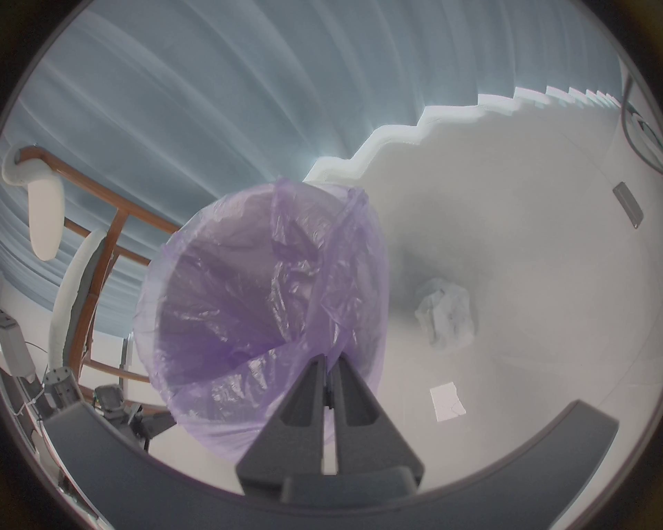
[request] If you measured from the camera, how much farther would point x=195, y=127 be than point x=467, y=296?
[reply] About 0.113 meters.
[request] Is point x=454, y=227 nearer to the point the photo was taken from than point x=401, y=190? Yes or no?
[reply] Yes.
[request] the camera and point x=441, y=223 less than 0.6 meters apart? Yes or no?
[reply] Yes.
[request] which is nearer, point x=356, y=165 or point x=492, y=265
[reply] Point x=492, y=265.
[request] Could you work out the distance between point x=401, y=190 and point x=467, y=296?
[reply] About 0.261 meters.
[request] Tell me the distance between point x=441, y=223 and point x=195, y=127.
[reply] About 0.646 meters.
